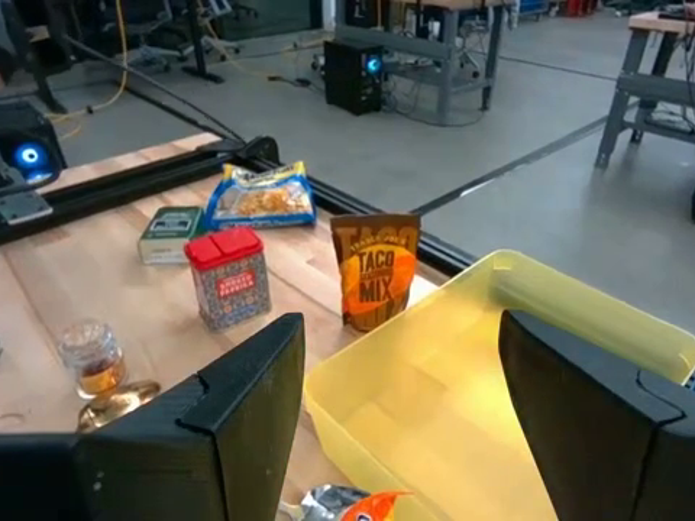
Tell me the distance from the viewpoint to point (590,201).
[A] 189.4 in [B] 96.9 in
B
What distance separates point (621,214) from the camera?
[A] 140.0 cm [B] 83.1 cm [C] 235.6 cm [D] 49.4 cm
C
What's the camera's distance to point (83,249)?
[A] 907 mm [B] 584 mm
B
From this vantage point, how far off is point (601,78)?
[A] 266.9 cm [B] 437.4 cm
B
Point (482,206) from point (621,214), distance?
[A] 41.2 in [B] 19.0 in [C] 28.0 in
C
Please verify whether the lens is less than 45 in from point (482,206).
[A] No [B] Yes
A
